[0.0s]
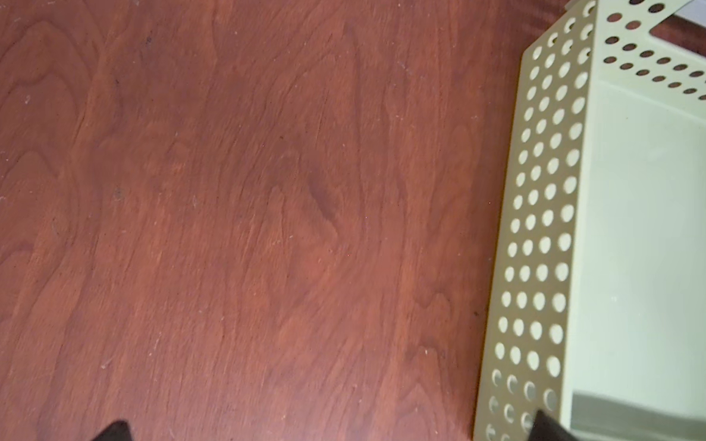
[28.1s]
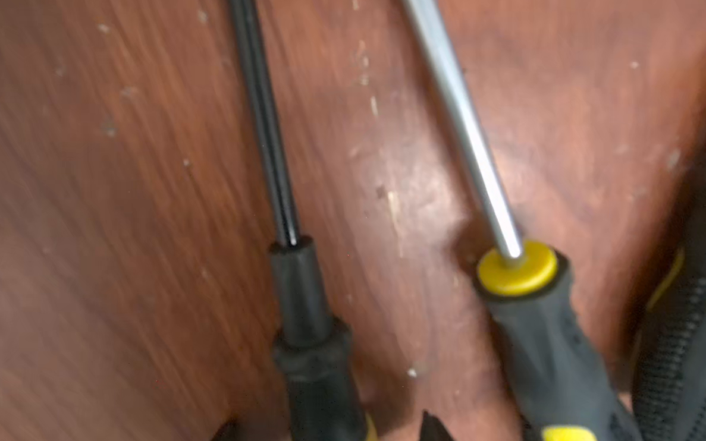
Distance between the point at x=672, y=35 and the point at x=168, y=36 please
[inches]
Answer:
3.6 inches
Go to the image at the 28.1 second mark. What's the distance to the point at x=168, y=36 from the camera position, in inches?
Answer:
2.4 inches
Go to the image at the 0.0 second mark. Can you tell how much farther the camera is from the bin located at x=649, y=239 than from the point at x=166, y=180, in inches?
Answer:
3.1 inches
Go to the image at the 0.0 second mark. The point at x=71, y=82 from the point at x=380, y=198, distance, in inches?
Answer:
7.9 inches
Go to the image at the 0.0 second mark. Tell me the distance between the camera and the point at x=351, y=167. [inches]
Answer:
10.5 inches
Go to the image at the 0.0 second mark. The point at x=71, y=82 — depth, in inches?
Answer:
8.9 inches
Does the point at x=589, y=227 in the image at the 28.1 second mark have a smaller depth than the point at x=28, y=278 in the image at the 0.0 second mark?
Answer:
Yes
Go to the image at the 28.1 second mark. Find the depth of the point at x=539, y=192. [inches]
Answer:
3.4 inches
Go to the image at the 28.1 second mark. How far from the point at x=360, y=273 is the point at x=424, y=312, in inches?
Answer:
0.7 inches
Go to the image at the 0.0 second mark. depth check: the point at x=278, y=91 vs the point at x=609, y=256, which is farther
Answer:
The point at x=609, y=256
